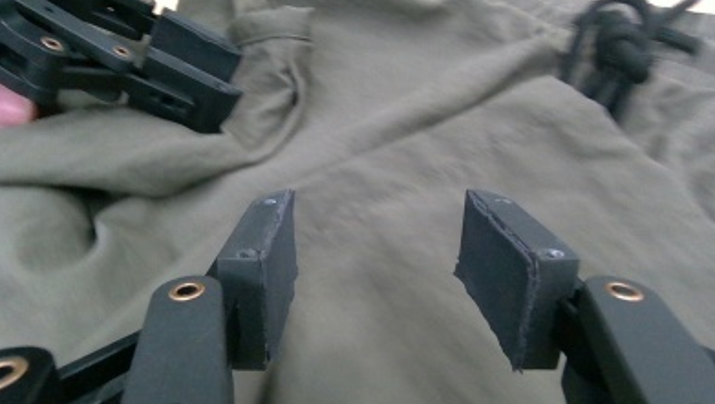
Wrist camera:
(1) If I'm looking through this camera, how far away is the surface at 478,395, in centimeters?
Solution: About 12.6 centimeters.
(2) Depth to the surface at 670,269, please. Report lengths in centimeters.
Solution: The camera is 14.2 centimeters from the surface at 670,269.
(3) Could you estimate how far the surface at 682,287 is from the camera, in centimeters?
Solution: Roughly 13.9 centimeters.
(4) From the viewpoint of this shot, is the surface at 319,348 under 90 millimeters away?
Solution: no
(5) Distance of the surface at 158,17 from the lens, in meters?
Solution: Estimated at 0.181 meters.
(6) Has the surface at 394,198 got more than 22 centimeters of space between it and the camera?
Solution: no
